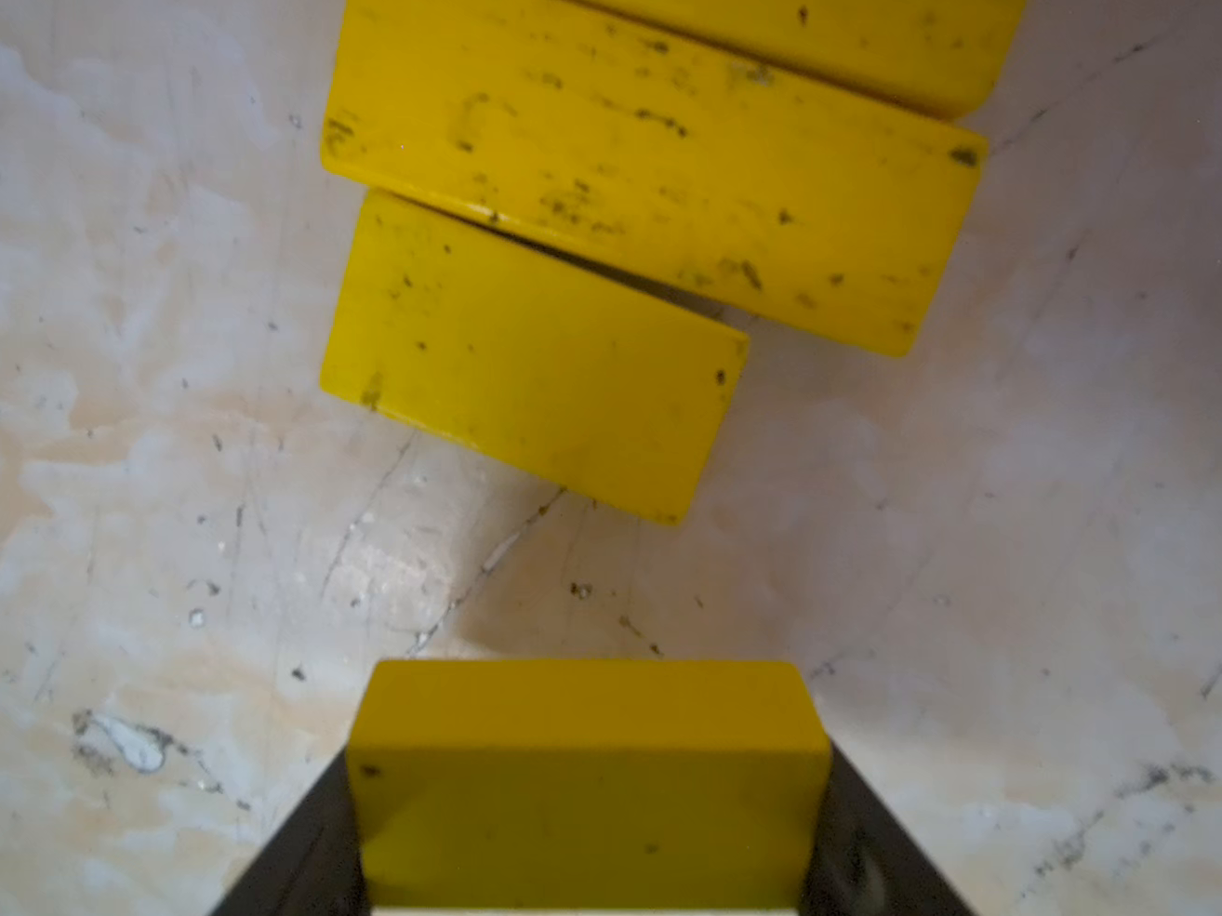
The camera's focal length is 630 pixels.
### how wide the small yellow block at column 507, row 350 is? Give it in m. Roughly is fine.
My estimate is 0.03 m.

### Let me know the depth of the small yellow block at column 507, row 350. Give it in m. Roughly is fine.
Depth: 0.09 m.

